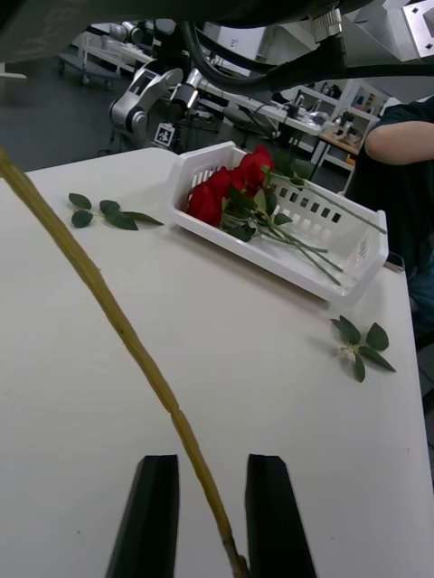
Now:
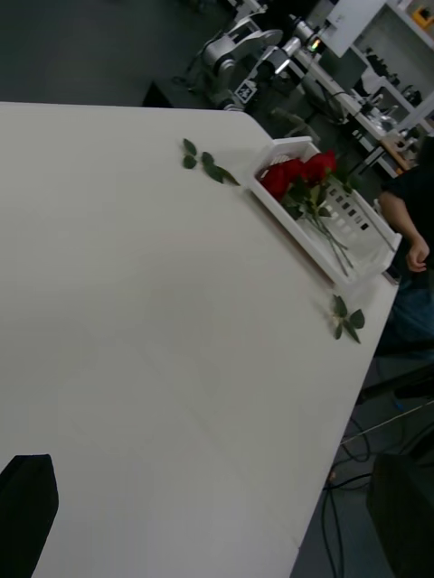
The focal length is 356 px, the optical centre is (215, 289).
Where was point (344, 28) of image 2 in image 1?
[241, 50]
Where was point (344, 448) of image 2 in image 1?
hidden
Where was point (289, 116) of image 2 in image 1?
hidden
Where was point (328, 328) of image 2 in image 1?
[343, 368]
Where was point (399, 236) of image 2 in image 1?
[381, 213]
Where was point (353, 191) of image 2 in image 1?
[304, 181]
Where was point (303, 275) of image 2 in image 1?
[282, 306]
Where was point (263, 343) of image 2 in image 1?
[252, 447]
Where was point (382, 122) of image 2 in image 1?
[313, 118]
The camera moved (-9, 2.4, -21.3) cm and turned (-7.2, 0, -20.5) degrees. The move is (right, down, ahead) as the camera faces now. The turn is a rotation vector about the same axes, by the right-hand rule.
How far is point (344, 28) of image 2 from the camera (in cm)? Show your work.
In image 1: (241, 50)
Lens distortion: too large to triangulate
Estimated depth ≈ 247.2 cm
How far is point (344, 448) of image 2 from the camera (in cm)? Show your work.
In image 1: hidden, so can't triangulate
Estimated depth ≈ 165.8 cm
